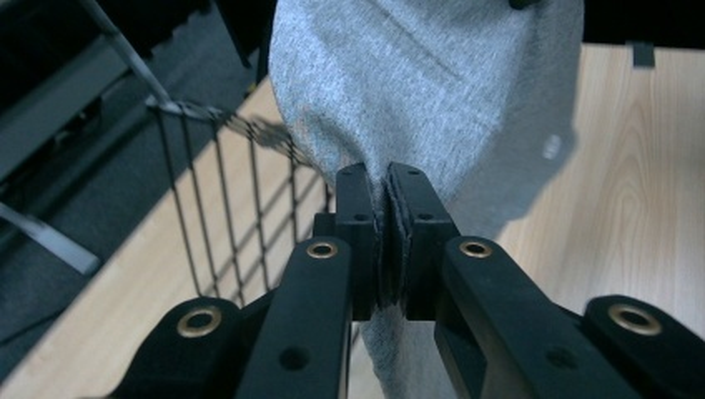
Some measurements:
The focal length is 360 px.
1. Give me the range from the camera to the point at (448, 226).
0.08 m
2. Work out how far the point at (100, 260) is from the camera's viewpoint.
1.29 m
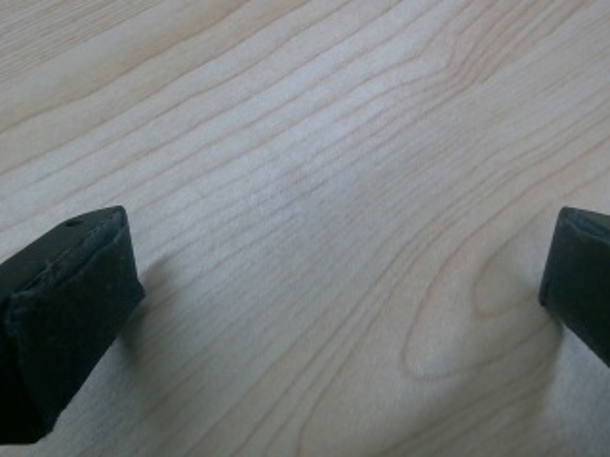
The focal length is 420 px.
3. Give me the range from the camera to the point at (103, 269).
0.07 m
4. Work out how far the point at (199, 437) is from the camera's viewpoint.
0.08 m
